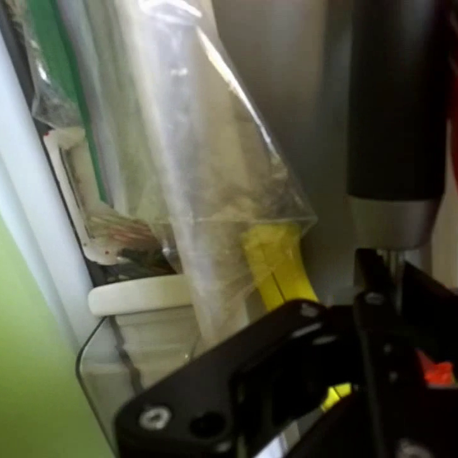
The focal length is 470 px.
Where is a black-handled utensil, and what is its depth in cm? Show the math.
Pixel: (397, 108)
Edge pixels: (346, 131), (446, 137)
Apparent size = √((446 - 346)² + (137 - 131)²) = 100 px
Actual size ≈ 2.9 cm
Depth = focal length × actual size / apparent size = 470 × 2.9 / 100 = 13.6 cm
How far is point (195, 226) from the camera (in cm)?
17.8
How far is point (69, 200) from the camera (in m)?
0.215
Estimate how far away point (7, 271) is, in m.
0.199
